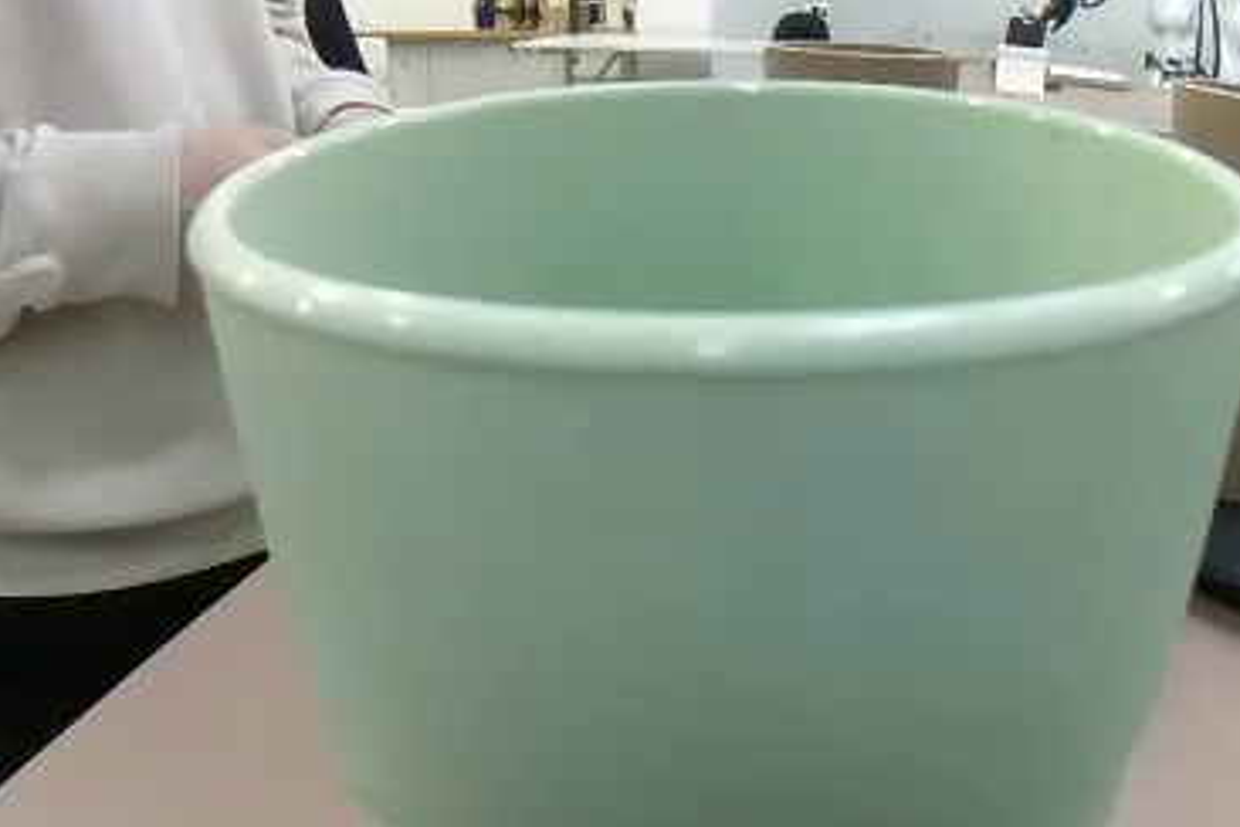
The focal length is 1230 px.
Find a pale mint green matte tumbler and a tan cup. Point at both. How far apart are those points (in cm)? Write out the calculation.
Pale mint green matte tumbler: at (740, 449), depth ~ 5.3 cm
Tan cup: at (919, 59), depth ~ 47.6 cm
Offset across the image ~ 19.6 cm
Depth offset = 47.6 - 5.3 = 42.3 cm
Total distance = sqrt(offset across the image**2 + depth offset**2) = sqrt(19.6**2 + 42.3**2) = 46.6 cm
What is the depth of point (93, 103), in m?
0.504
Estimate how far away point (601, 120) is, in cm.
10.7
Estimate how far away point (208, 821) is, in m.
0.273
